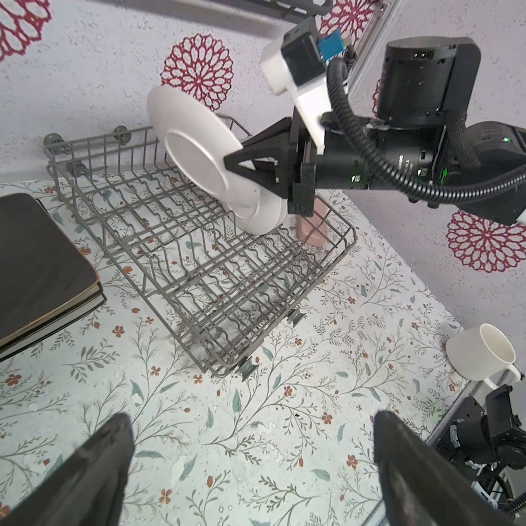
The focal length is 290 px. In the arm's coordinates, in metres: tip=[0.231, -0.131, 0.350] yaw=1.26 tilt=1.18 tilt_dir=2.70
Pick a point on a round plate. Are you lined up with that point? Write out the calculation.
Round plate: at (196, 146)
Spot straight below the gripper: (159, 500)
Gap right in the picture ≈ -0.039 m (measured parallel to the ground, though from here the point appears right of the landing spot)
Gap up in the picture ≈ 0.294 m
Picture right, in the arm's axes = (cos(yaw), sin(yaw)) = (cos(1.26), sin(1.26)) = (0.306, 0.952)
Picture up, in the arm's axes = (-sin(yaw), cos(yaw)) = (-0.952, 0.306)
Move = gap right × picture right + gap up × picture up = -0.039 × (0.306, 0.952) + 0.294 × (-0.952, 0.306) = (-0.292, 0.053) m
Target = tip + move = (0.231, -0.131) + (-0.292, 0.053) = (-0.061, -0.078) m
Length of the move = √((-0.292)² + 0.053²) = 0.297 m
Lined up (within 0.02 m)? 0.297 ≥ 0.02, so no
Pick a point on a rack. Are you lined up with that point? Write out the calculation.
Rack: at (208, 292)
Spot straight below the gripper: (159, 500)
Gap right in the picture ≈ 0.029 m
Gap up in the picture ≈ 0.280 m
Picture right, in the arm's axes = (cos(yaw), sin(yaw)) = (cos(1.26), sin(1.26)) = (0.306, 0.952)
Picture up, in the arm's axes = (-sin(yaw), cos(yaw)) = (-0.952, 0.306)
Move = gap right × picture right + gap up × picture up = 0.029 × (0.306, 0.952) + 0.280 × (-0.952, 0.306) = (-0.258, 0.113) m
Target = tip + move = (0.231, -0.131) + (-0.258, 0.113) = (-0.027, -0.018) m
Length of the move = √((-0.258)² + 0.113²) = 0.282 m
Lined up (within 0.02 m)? 0.282 ≥ 0.02, so no
